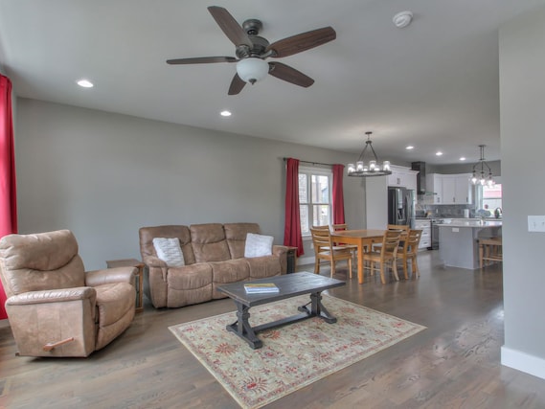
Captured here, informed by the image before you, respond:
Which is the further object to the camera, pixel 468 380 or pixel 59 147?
pixel 59 147

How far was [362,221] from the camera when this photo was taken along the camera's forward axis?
7502mm

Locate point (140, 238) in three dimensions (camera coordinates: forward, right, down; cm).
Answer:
(417, -185, 48)

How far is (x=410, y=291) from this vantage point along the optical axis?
4.32 metres

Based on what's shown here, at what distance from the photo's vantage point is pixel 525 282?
222 cm

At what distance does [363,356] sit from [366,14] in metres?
2.64

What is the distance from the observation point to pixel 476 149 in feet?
23.0

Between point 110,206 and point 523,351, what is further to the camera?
point 110,206

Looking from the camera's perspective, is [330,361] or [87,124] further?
[87,124]

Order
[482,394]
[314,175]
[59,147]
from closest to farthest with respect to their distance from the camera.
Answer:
[482,394]
[59,147]
[314,175]

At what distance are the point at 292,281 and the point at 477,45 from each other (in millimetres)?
2742

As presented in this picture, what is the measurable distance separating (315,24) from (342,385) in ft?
8.66

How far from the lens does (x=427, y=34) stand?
245cm

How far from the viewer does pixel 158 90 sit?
3.49 metres

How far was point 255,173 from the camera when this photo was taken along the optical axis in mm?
5722

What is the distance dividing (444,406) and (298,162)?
4.80 m

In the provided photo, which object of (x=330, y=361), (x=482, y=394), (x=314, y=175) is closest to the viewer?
(x=482, y=394)

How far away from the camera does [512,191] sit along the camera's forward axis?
2263 mm

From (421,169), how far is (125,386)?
29.6 feet

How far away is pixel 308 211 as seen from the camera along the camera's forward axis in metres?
6.61

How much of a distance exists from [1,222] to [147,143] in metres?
2.15

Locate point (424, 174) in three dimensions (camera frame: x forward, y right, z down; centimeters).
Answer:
(901, 451, -88)

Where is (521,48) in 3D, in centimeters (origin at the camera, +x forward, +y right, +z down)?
(224, 182, -114)
